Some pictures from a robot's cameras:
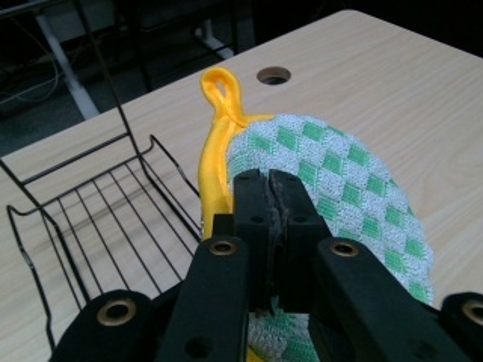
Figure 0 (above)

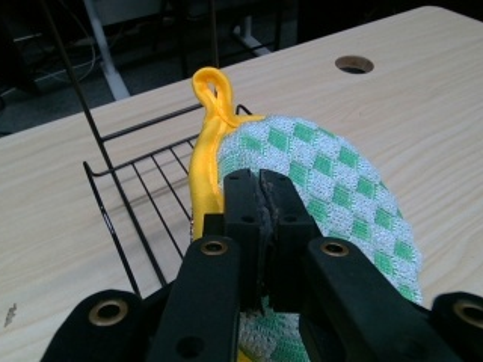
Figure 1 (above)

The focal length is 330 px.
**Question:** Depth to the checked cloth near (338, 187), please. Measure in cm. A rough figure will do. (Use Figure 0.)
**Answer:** 14 cm.

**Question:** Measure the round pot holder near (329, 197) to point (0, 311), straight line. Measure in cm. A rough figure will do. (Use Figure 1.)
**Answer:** 24 cm.

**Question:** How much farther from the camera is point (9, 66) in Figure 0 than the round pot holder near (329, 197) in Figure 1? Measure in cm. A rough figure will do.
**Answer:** 172 cm.

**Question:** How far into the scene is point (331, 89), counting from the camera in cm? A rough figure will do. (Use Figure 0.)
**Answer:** 45 cm.

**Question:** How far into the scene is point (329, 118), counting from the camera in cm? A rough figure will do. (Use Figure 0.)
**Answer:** 41 cm.

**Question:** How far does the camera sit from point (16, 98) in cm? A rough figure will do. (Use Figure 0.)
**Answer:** 166 cm.

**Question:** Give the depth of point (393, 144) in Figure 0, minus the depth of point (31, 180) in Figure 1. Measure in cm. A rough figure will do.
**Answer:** 6 cm.

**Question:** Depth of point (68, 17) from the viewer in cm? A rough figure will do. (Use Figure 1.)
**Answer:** 160 cm.

